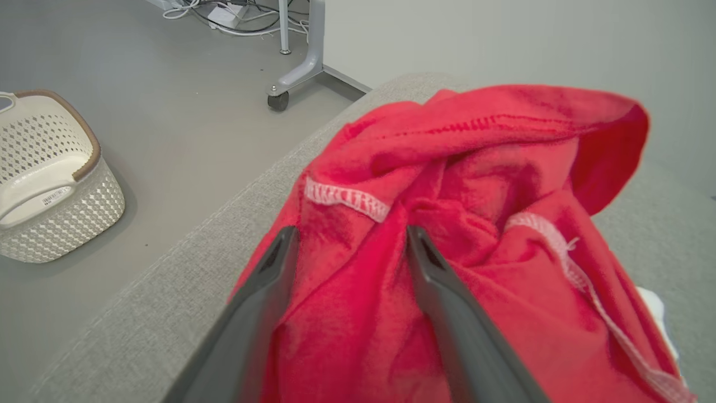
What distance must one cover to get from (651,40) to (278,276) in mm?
668

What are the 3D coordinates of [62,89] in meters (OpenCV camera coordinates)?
(-0.935, -0.378, 0.795)

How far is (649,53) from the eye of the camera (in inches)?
16.76

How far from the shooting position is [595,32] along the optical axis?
448 mm

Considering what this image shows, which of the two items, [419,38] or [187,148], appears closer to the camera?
[419,38]

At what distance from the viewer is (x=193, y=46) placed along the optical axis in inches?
40.26

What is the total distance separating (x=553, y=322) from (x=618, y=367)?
3.8 cm

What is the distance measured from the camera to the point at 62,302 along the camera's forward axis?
45.3 cm

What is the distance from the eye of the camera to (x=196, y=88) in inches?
34.34

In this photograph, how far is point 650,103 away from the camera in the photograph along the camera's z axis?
18.26 inches

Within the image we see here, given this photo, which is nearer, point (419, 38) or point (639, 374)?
point (639, 374)

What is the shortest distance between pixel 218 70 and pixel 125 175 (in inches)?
19.91

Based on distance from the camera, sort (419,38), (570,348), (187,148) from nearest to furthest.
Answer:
(570,348) → (419,38) → (187,148)

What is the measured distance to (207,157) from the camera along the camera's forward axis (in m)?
0.72

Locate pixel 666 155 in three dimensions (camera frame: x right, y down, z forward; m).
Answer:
(0.585, -0.105, 0.496)

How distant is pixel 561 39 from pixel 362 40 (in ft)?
1.43

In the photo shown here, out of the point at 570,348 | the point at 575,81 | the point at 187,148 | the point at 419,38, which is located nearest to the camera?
the point at 570,348

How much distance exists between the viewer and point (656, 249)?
181 millimetres

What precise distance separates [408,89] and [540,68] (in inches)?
16.68

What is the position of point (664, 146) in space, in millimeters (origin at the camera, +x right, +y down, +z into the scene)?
(574, -119, 490)

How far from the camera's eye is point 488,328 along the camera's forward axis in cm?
6.1

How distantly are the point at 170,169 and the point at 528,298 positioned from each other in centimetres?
81.2

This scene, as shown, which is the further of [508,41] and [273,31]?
[273,31]
